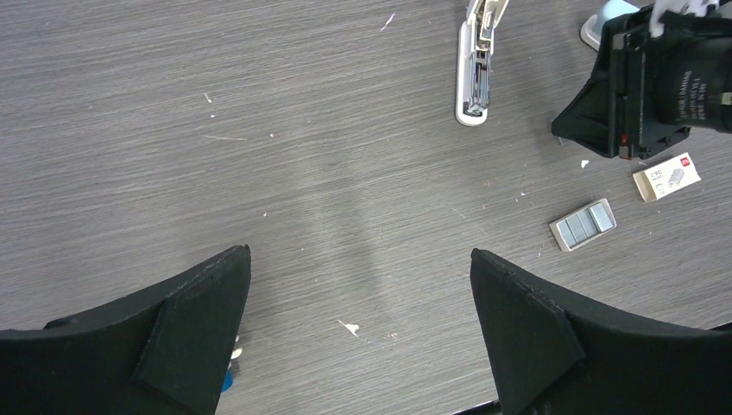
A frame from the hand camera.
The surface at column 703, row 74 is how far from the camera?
21.8 centimeters

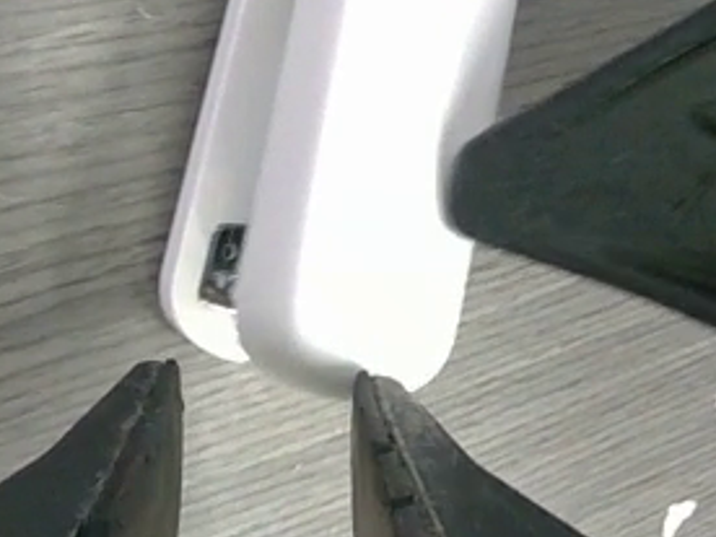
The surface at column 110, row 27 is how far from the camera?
17.3 centimeters

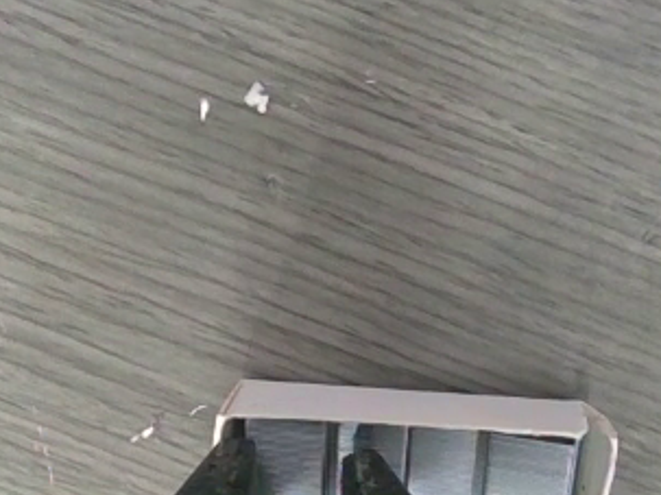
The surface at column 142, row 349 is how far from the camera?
15.5 centimeters

